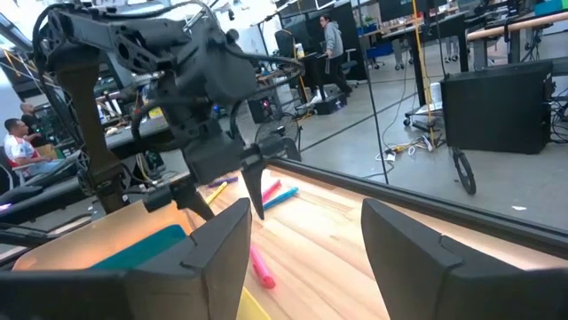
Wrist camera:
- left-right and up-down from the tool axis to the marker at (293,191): right by 12 mm, down by 191 mm
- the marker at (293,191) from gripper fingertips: 443 mm
